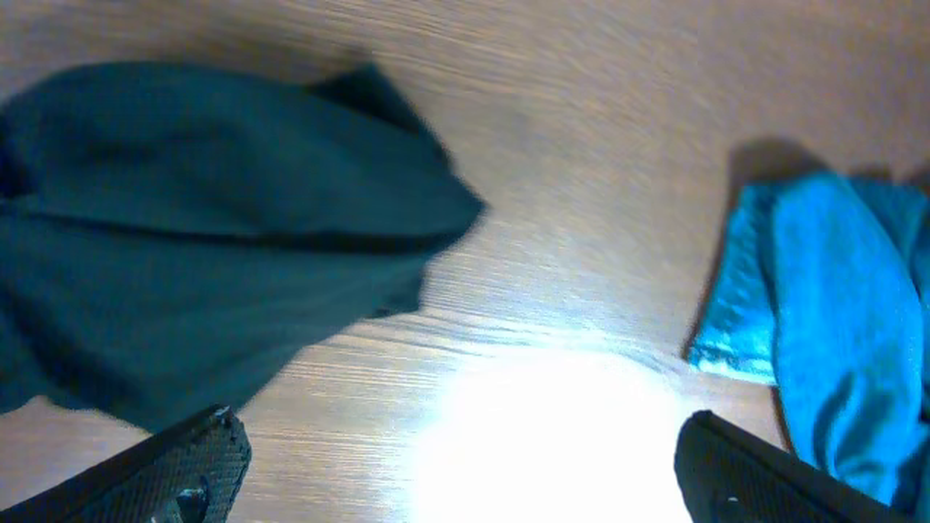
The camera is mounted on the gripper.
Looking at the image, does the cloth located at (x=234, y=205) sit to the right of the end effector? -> no
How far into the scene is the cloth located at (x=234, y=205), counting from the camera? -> approx. 220 mm
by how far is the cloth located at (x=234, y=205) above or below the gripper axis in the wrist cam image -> up: 3 mm
